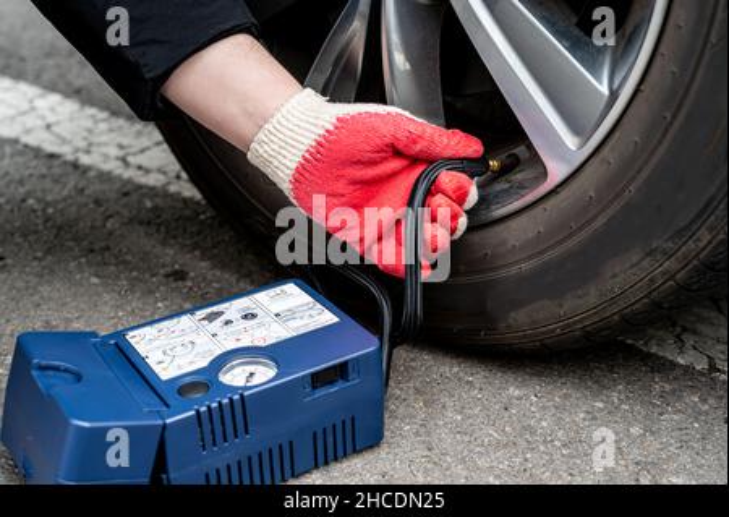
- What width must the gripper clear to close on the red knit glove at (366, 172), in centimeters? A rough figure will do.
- I'd estimate 11cm.
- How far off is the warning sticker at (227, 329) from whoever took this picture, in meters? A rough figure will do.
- The camera is 1.21m from the warning sticker at (227, 329).
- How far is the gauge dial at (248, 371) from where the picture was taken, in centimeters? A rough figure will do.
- Its depth is about 116cm.
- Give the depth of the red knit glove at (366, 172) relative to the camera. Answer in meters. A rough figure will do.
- Close to 1.22m.
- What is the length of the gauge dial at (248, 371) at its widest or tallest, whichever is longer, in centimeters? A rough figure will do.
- Maybe 4cm.
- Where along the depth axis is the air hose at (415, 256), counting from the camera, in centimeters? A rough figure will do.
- Looks like 122cm.
